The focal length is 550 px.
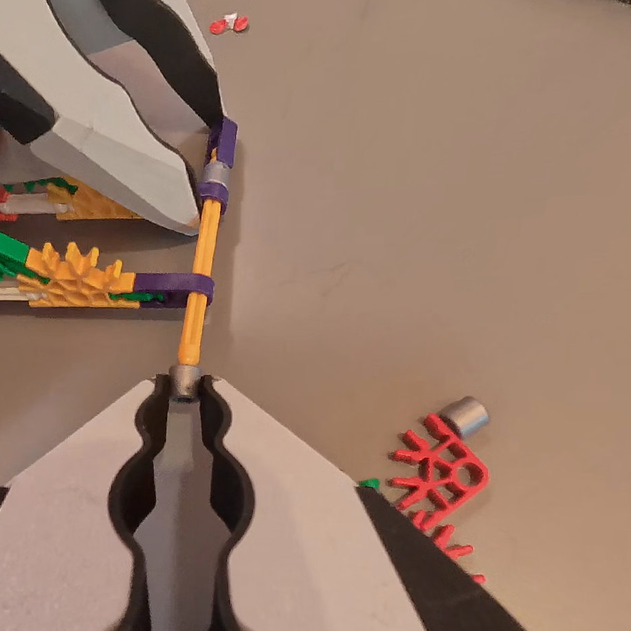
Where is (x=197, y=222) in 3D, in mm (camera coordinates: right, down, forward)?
(-39, -29, 183)

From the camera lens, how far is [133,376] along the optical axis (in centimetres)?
16.9

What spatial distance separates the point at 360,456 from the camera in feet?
0.524

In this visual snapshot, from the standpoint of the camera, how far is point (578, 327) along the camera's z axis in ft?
0.591

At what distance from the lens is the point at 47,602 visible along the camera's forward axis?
6.1cm

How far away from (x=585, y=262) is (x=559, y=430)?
5.2 cm

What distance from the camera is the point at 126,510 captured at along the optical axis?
0.275ft

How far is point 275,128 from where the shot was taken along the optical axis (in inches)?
8.43

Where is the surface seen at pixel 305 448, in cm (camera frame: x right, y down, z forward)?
(-0.2, 2.5, 10.4)

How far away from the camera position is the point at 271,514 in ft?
0.278

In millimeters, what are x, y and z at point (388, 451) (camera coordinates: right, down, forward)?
(20, 39, 161)

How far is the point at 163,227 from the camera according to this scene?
0.194 m

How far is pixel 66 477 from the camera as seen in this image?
8.5cm
